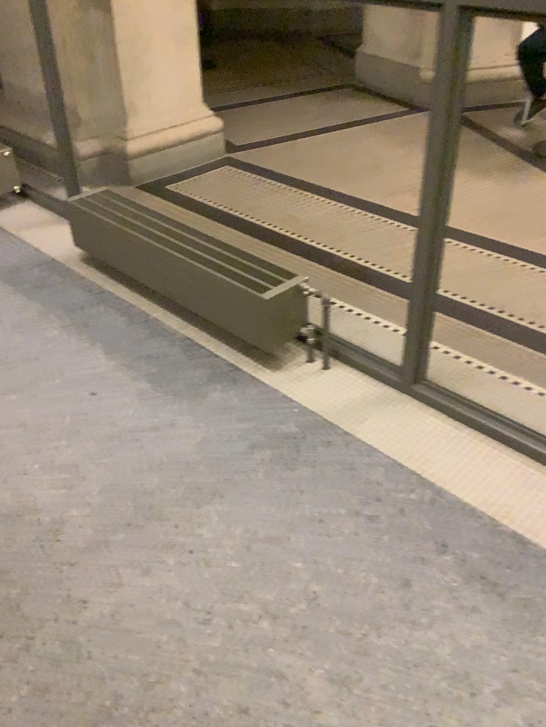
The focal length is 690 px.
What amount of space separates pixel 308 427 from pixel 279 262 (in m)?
1.17

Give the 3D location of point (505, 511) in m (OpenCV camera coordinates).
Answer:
(0.60, 0.38, 1.78)

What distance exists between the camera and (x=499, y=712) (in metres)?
1.36

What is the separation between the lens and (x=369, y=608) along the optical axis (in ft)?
5.10

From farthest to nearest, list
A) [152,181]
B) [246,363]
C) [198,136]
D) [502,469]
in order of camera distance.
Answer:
1. [198,136]
2. [152,181]
3. [246,363]
4. [502,469]

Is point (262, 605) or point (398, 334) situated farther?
point (398, 334)

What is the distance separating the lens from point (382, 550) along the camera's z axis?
169 cm

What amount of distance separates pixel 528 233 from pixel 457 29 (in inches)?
69.6

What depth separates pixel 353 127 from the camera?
466 centimetres

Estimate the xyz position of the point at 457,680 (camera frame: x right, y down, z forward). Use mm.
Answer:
(375, 646, 1414)

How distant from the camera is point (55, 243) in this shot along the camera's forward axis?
125 inches

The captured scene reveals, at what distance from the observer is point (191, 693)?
1401 mm

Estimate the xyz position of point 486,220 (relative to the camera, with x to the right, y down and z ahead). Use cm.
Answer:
(103, -69, 330)

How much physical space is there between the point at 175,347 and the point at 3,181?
1.67 m

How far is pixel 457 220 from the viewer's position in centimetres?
327

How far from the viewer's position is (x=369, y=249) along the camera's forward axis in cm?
308

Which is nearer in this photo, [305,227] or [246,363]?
[246,363]

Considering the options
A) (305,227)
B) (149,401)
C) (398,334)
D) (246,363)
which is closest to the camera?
(149,401)

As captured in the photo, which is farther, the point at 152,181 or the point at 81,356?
the point at 152,181

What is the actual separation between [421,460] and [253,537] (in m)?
0.54

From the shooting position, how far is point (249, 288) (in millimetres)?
2222

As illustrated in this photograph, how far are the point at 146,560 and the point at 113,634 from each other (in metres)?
0.21

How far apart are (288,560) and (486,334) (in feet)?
4.00
